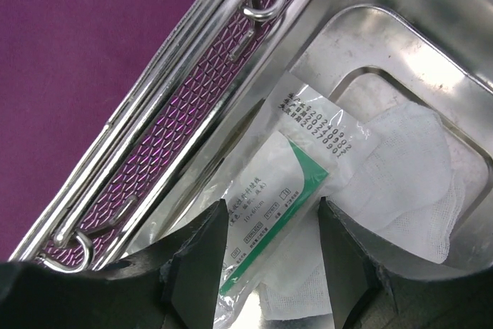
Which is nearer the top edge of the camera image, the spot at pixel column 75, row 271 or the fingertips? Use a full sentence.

The fingertips are closer to the top edge than the spot at pixel column 75, row 271.

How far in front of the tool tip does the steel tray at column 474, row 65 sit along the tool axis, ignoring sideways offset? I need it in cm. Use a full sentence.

Only counting the approach direction, the steel tray at column 474, row 65 is forward of the fingertip plane by 5.3cm.

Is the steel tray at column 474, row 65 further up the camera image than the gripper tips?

Yes.

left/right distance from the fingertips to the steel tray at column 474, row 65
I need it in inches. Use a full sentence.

Lining my fingers up with the steel tray at column 474, row 65 takes a sideways move of 3.9in right.

